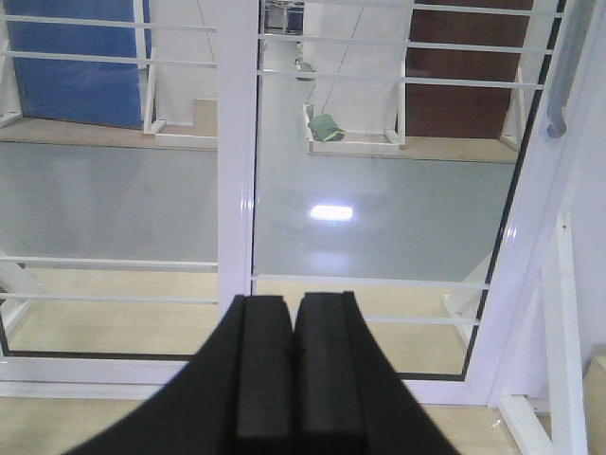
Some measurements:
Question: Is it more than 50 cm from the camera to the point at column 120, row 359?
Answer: Yep

